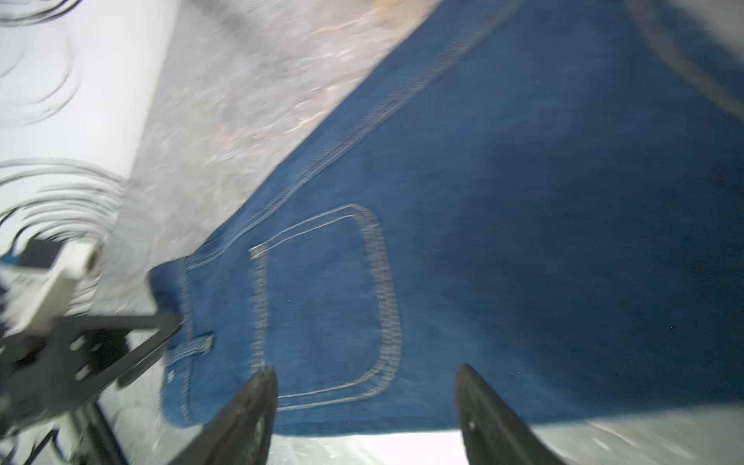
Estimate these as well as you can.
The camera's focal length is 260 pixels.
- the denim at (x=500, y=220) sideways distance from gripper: right 3.1 inches
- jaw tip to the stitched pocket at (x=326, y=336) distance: 4.3 inches
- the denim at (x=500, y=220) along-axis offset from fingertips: 3.2 inches
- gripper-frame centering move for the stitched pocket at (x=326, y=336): left 1.2 inches and down 2.6 inches
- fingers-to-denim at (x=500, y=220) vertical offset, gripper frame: up 0.9 inches
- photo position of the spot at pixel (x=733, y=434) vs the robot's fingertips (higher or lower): lower
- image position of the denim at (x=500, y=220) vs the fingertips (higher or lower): higher
